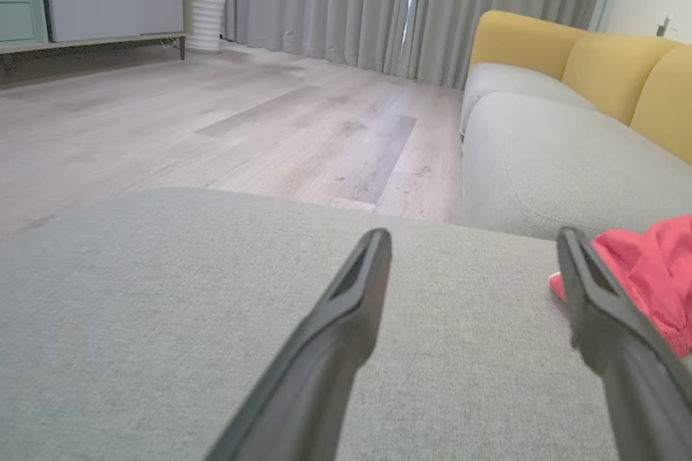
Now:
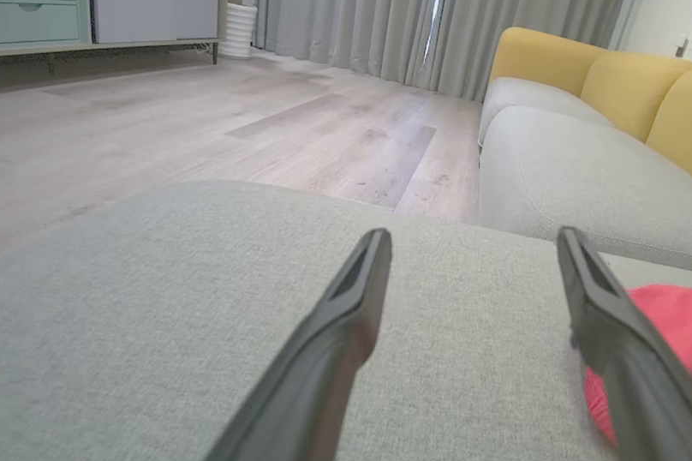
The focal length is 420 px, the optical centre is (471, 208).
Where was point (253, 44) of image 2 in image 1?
[223, 36]
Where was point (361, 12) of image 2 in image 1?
[335, 0]
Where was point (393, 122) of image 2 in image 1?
[372, 113]
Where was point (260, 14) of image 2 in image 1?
[229, 6]
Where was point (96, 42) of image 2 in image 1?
[53, 41]
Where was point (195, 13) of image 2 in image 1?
[159, 6]
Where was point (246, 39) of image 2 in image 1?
[215, 32]
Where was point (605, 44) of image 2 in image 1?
[585, 25]
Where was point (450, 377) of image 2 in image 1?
[428, 417]
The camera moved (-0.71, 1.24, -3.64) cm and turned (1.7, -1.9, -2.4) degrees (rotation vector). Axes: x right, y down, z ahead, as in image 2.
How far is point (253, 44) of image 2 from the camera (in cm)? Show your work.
Match in image 1: (223, 36)
Lens distortion: small
With the camera's turn undone = (223, 36) rotated by (-1.7, 1.9, 2.4) degrees = (251, 44)
Disparity in x = 251 - 253 = -2 px, too small to triangulate
Estimated depth ≈ 344.7 cm
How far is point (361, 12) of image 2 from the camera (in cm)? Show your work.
Match in image 1: (335, 0)
Lens distortion: small
With the camera's turn undone = (335, 0) rotated by (-1.7, 1.9, 2.4) degrees = (360, 12)
Disparity in x = 360 - 361 = -1 px, too small to triangulate
Estimated depth ≈ 338.0 cm
